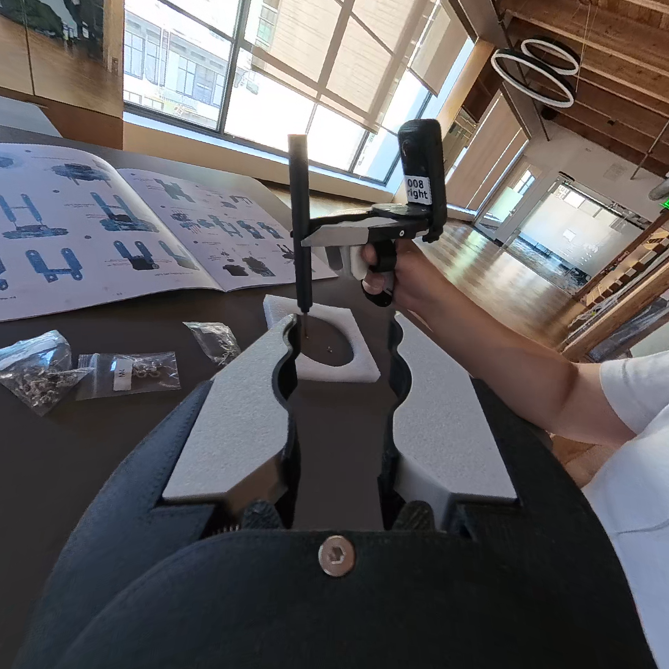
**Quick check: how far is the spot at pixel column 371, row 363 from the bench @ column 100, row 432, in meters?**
approximately 0.251 meters

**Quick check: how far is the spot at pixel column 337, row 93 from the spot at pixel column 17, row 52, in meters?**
approximately 3.339 meters

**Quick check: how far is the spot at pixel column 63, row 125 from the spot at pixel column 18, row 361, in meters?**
approximately 2.955 meters

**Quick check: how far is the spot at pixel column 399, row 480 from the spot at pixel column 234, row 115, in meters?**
approximately 4.418 meters

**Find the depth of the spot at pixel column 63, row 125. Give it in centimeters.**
approximately 221.8 centimeters

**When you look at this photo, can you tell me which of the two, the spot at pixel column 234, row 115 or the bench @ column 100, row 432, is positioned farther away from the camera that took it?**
the spot at pixel column 234, row 115

